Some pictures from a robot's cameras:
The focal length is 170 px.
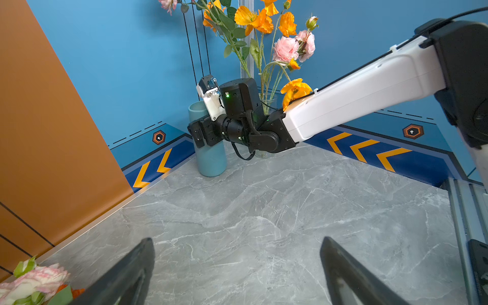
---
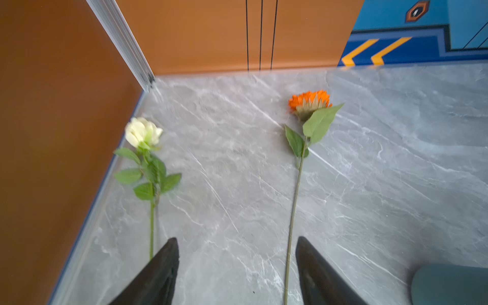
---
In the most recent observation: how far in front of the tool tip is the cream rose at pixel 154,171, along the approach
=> approx. 0.248m
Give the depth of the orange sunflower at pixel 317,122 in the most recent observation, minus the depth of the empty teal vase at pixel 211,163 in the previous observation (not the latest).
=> -0.164m
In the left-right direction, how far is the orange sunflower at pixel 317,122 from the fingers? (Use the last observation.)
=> 0.168m right
